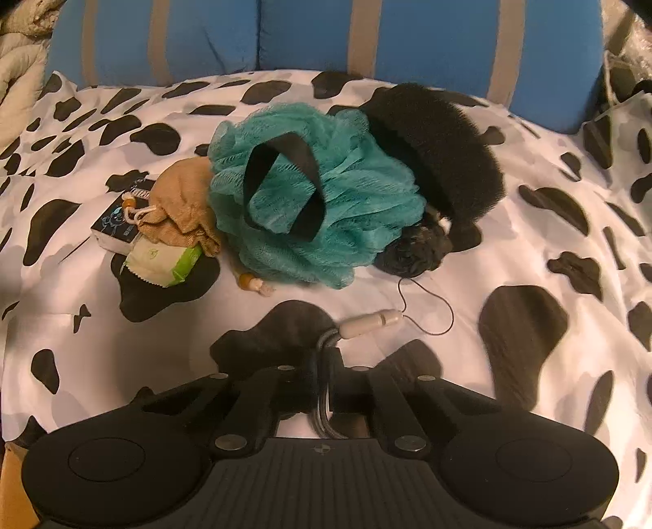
Point [159, 244] lies at roughly 19.6 cm from the camera.
Seen from the camera, point [317, 252] lies at a depth of 14.6 cm.
The distance between the lens and point [192, 297] is 18.9 cm.
Of point [345, 79] and point [85, 348], nearest the camera position is point [85, 348].
